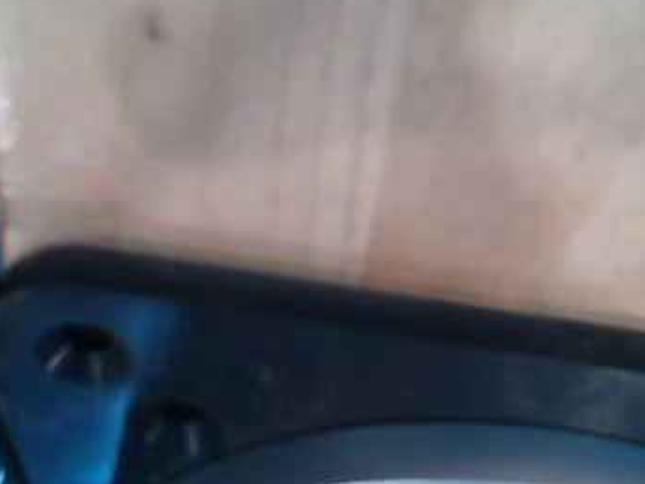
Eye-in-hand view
the point at <563, 154> depth estimate: 11.5 centimeters
the point at <175, 182> z-depth: 12.3 centimeters
the point at <19, 351> range from camera: 13.7 centimeters
measured depth of the point at <563, 481>: 13.1 centimeters
nearest pick (the point at <557, 317>, the point at <291, 45>): the point at <291, 45>
Euclidean the point at <563, 481>–the point at <390, 406>: 2.1 centimeters
true distance the point at <563, 154> to the point at <291, 45>: 2.9 centimeters
